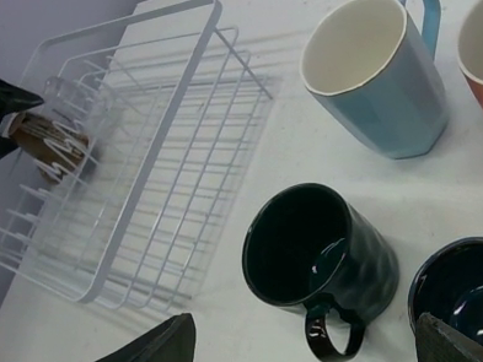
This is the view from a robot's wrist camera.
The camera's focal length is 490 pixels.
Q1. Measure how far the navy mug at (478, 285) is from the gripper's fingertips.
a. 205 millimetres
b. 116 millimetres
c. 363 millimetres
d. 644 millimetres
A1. a

